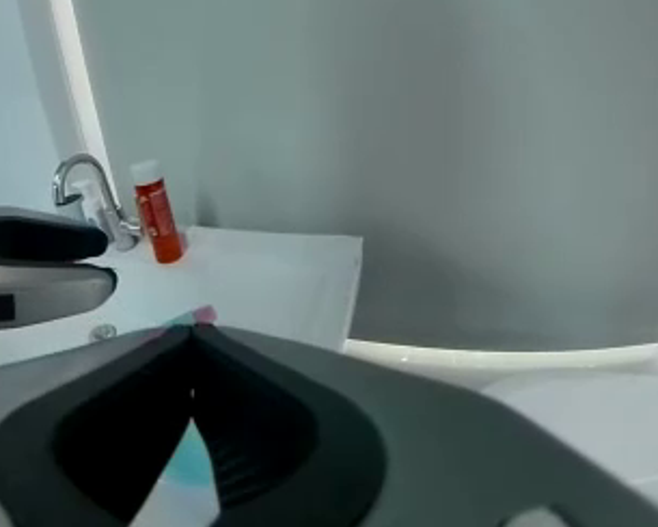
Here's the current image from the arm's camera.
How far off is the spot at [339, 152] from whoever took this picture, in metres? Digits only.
0.659
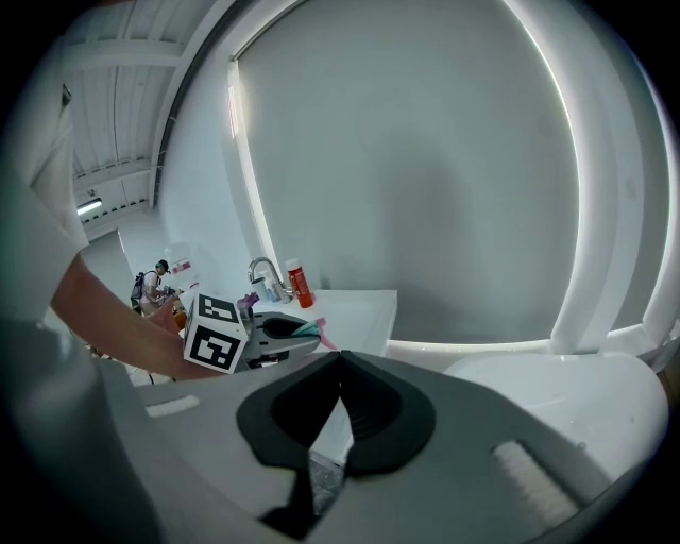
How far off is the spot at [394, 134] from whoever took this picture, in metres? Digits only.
0.459
